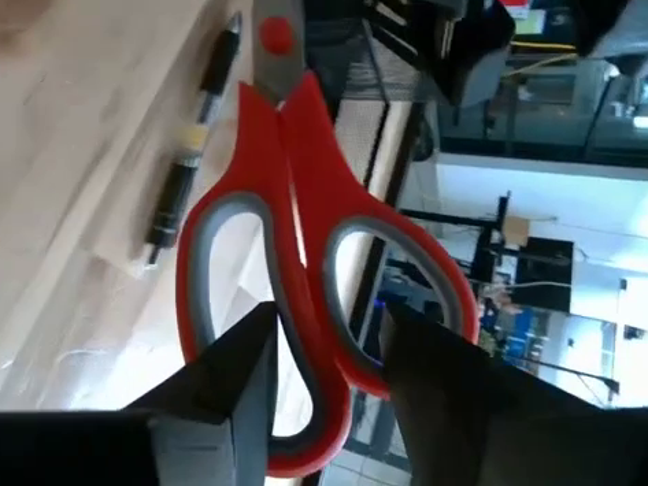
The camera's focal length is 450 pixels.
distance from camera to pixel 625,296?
Approx. 373.3 cm
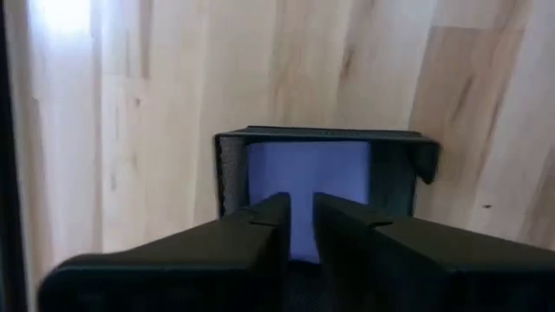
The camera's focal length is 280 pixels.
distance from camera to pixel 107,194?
Approx. 24.2 cm
